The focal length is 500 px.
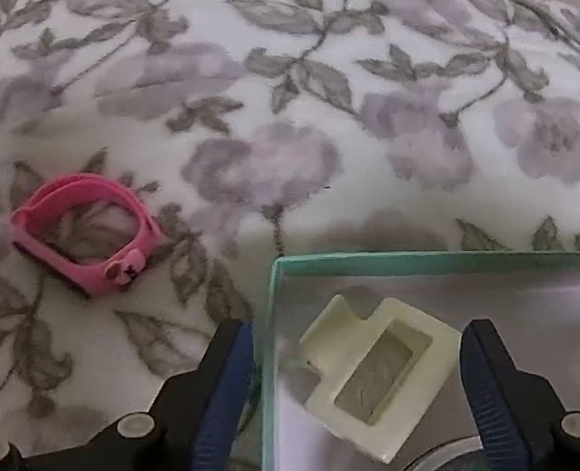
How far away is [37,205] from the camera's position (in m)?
0.20

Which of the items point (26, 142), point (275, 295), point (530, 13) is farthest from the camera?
point (530, 13)

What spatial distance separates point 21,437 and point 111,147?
5.45 inches

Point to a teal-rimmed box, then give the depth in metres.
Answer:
(485, 258), 0.177 metres

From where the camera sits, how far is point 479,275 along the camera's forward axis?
0.615 feet

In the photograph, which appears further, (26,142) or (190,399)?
(26,142)

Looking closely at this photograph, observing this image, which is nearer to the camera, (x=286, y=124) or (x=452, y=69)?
(x=286, y=124)

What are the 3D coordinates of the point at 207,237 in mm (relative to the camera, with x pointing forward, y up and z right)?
(210, -1, -35)

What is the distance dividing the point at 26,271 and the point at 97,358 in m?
0.05

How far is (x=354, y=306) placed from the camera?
19.1 cm

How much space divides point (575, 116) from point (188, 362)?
238 millimetres

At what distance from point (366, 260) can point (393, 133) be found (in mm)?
85

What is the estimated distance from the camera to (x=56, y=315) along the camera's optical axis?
0.638 feet

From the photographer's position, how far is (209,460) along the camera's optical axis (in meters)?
0.08

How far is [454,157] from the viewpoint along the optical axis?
0.750ft

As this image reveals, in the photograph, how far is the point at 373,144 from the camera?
0.23 metres

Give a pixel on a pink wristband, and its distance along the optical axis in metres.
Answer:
(83, 236), 0.210 metres

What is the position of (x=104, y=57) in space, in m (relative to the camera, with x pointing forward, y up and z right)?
(0.256, 0.098, -0.107)

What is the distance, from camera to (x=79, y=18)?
275 millimetres
